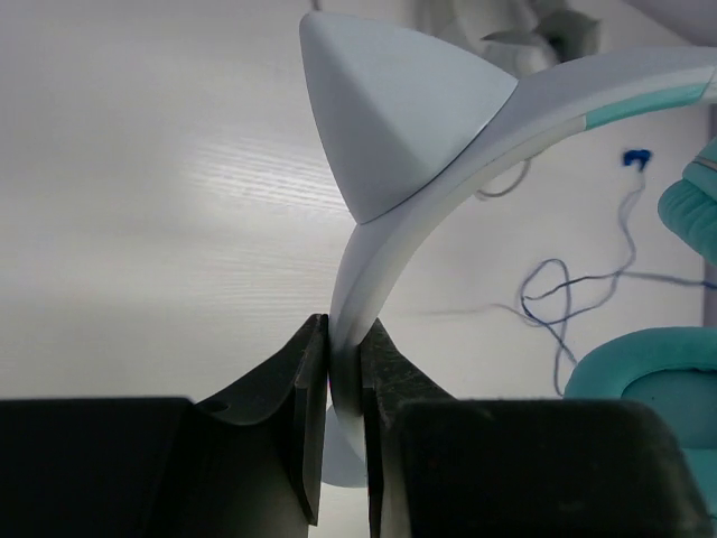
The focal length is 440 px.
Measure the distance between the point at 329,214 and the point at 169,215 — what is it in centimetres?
13.4

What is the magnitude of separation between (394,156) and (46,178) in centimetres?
29.6

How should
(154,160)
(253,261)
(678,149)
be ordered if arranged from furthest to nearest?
1. (678,149)
2. (253,261)
3. (154,160)

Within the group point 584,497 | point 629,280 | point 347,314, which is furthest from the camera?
point 629,280

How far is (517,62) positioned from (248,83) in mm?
238

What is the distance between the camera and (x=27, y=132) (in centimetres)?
28.5

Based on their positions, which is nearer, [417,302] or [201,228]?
[201,228]

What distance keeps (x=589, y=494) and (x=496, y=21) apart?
22.43 inches

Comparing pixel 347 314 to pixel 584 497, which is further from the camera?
pixel 347 314

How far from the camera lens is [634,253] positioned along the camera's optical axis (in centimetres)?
64.6

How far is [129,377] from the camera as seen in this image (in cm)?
31.7

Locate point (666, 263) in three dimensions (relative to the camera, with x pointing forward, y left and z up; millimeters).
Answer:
(690, -484, 18)

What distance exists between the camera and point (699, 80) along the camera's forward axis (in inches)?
3.32

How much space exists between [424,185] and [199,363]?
0.296 m

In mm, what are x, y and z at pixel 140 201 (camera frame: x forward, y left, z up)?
(319, 162, 54)

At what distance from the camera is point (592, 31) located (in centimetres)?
43.7

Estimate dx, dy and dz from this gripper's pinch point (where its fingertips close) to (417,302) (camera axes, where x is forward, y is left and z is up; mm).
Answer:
(296, -62, -11)

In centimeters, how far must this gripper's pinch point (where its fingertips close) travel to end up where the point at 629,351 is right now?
12.7

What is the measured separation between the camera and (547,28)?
1.544ft

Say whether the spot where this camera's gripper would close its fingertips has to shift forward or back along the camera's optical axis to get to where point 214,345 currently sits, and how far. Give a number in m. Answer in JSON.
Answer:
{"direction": "forward", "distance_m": 0.197}

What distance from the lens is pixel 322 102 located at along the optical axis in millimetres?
103

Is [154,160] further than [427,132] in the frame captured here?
Yes

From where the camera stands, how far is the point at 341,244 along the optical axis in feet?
1.320

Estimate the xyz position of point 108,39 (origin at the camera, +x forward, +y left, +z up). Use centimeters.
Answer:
(30.7, 18.0, 16.7)

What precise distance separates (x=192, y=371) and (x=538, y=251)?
41.4cm

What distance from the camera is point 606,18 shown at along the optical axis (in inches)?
23.65

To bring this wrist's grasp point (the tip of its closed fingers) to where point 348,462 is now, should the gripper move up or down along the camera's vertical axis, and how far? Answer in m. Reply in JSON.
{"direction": "down", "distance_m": 0.060}
